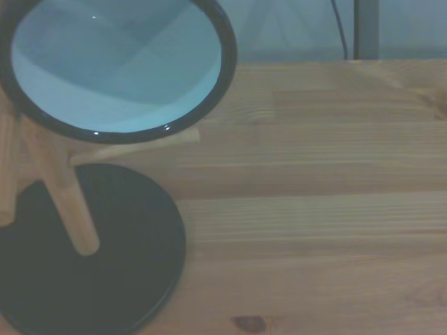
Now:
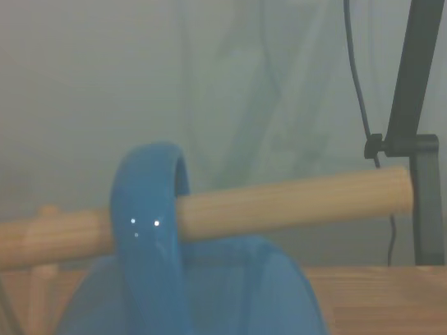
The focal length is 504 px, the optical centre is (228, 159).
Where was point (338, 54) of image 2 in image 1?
out of view
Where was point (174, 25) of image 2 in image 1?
out of view
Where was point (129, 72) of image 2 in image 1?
out of view
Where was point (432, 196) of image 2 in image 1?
[370, 4]
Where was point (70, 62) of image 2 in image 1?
out of view
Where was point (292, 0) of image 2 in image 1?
out of view
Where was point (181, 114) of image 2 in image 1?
out of view
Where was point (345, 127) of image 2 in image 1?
out of view
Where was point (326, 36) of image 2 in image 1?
out of view
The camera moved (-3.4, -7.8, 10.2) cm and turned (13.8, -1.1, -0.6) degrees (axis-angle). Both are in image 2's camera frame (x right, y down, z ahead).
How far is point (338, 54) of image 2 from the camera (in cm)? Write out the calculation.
In image 1: out of view, so can't triangulate
Depth ≈ 65.5 cm
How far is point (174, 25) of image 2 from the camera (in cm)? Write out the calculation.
In image 1: out of view, so can't triangulate
Depth ≈ 61.8 cm
